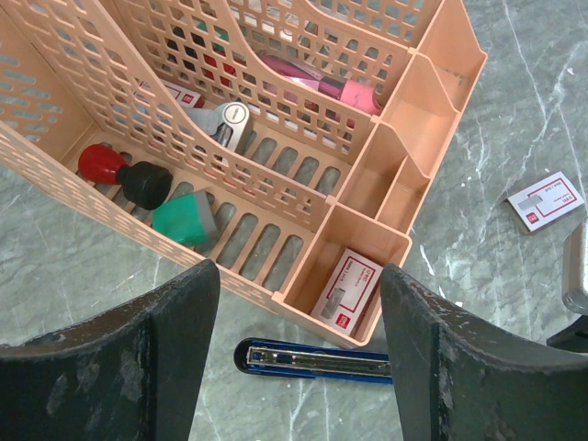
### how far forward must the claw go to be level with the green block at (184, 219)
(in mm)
139

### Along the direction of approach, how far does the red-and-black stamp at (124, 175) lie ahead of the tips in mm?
169

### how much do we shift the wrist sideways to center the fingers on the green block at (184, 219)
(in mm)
left: 110

